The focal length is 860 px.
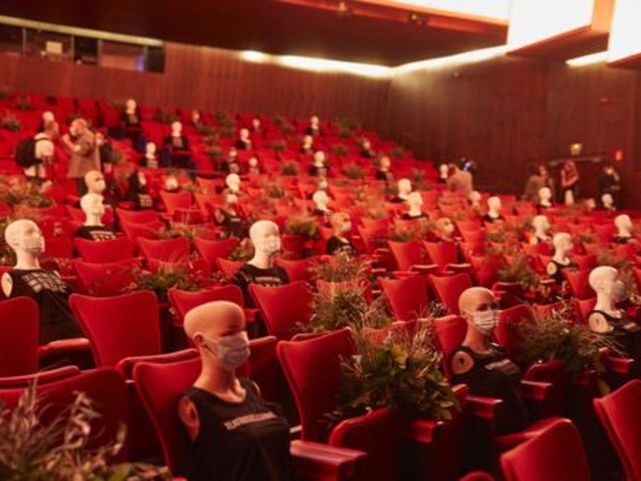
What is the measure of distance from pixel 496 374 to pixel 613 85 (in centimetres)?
1170

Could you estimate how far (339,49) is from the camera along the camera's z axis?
1627 cm

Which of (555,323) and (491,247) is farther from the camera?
(491,247)

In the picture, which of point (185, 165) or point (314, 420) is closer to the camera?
point (314, 420)

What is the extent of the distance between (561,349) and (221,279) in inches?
75.9

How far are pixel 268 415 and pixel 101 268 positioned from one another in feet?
6.98

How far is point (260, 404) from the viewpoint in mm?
2449

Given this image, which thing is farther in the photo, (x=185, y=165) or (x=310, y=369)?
(x=185, y=165)

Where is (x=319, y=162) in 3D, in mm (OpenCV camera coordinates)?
(-17, -1151, 12625)

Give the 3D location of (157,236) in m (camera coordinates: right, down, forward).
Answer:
(-1.18, -0.03, 6.20)

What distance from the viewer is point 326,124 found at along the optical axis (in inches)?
643

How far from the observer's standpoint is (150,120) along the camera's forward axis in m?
13.8

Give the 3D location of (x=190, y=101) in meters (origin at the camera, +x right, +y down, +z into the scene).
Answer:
(-2.43, -2.59, 16.02)

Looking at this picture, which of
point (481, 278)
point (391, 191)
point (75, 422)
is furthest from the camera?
point (391, 191)

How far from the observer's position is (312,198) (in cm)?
984

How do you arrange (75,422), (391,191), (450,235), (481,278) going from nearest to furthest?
1. (75,422)
2. (481,278)
3. (450,235)
4. (391,191)

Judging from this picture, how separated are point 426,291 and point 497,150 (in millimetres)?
11269

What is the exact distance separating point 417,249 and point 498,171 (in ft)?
30.1

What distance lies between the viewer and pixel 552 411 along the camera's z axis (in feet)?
12.1

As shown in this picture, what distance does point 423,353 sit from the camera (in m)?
2.97

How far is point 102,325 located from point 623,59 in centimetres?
683

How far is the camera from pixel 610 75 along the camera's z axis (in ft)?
45.8

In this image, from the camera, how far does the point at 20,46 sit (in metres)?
14.8
